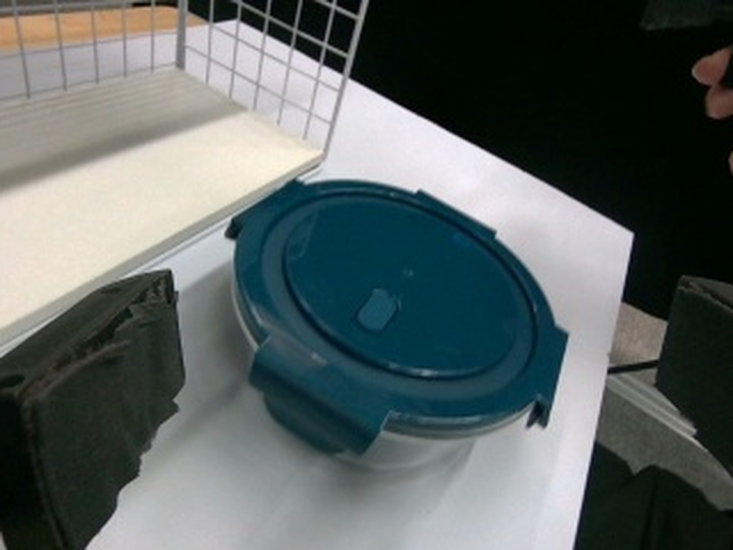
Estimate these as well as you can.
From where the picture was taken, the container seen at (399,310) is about one hundred ninety-eight millimetres away.
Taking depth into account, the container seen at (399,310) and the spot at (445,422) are forty-nine millimetres apart.
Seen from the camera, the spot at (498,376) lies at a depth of one hundred ninety millimetres.
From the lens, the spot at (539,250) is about three hundred ninety-five millimetres away.
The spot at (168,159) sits three hundred eighteen millimetres from the camera.
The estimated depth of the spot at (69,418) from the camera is sixty millimetres.
